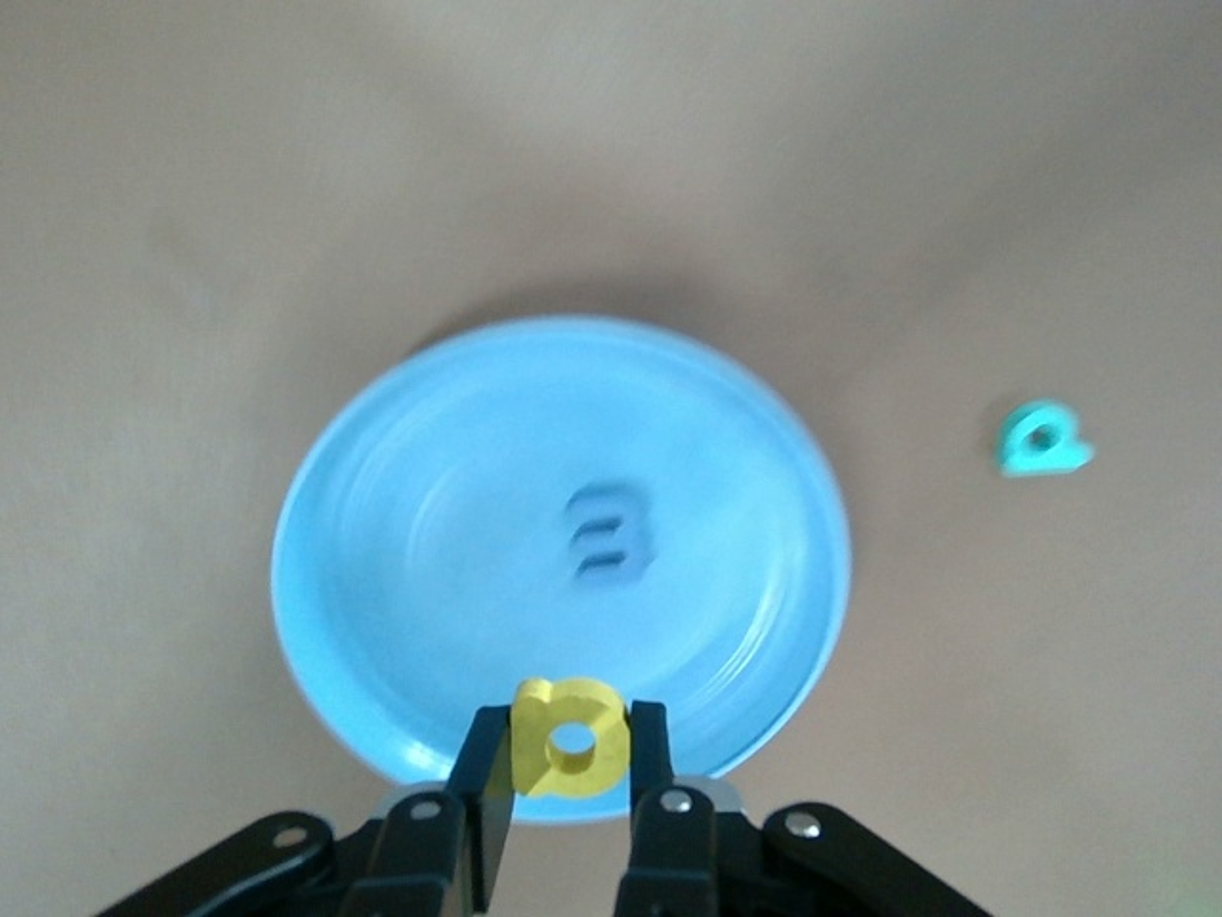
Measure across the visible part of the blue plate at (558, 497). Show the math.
True span ≈ 19.2 cm
Edge pixels: (273, 555), (849, 541)
Span in pixels = √((849 - 273)² + (555 - 541)²) = 576 px
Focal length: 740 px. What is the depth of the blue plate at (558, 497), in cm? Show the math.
Depth = focal length · true span / span in pixels = 740 · 19.2 / 576 = 24.7 cm
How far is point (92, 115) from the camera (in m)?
0.21
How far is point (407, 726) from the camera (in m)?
0.28
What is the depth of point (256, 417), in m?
0.25
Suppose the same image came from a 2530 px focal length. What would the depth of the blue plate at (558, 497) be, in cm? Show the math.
Depth = focal length · true span / span in pixels = 2530 · 19.2 / 576 = 84.3 cm
